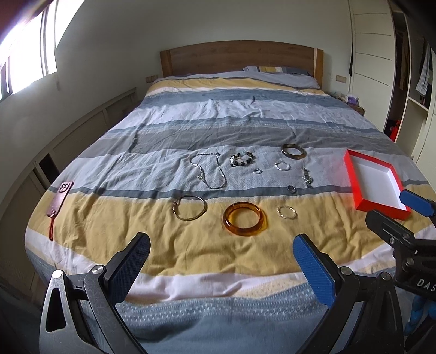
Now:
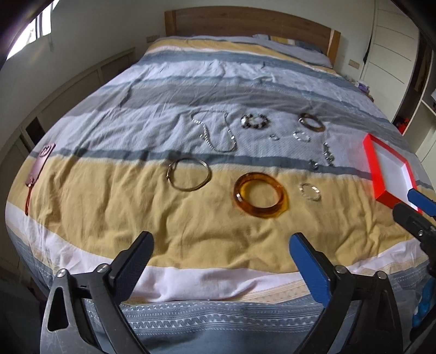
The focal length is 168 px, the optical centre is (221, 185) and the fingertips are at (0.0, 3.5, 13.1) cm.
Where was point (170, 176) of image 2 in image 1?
[175, 210]
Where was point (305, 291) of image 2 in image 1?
[280, 289]
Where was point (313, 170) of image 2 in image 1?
[291, 194]
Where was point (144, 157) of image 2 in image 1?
[154, 196]
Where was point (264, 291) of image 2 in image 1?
[247, 290]
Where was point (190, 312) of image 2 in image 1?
[191, 304]
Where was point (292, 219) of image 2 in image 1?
[270, 235]
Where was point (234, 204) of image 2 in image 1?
[224, 227]
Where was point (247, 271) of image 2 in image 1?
[234, 275]
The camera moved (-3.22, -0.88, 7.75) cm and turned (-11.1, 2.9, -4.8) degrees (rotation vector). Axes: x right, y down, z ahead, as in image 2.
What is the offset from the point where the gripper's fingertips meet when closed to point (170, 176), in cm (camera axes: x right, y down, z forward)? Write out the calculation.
Same point in image 1: (175, 210)
Lens distortion: small
Corrected for the turn = (175, 210) rotated by (11.1, -2.9, 4.8) degrees = (166, 173)
Parallax in x = 166 - 170 = -4 px, too small to triangulate
Depth ≈ 25.9 cm
Right of the camera ≈ -8.1 cm
Down from the camera ≈ -1.4 cm
From the fingertips = (right, down, depth) - fingertips = (-8.1, -1.4, 25.9) - (0.0, 3.5, 13.1) = (-8.1, -4.9, 12.8) cm
Between the fingers? no
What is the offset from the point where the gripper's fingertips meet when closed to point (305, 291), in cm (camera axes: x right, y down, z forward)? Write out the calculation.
Same point in image 1: (280, 289)
Lens distortion: too large to triangulate
Depth ≈ 14.6 cm
Right of the camera ≈ 9.6 cm
Down from the camera ≈ 12.0 cm
From the fingertips = (right, down, depth) - fingertips = (9.6, 12.0, 14.6) - (0.0, 3.5, 13.1) = (9.6, 8.5, 1.5) cm
Between the fingers? no
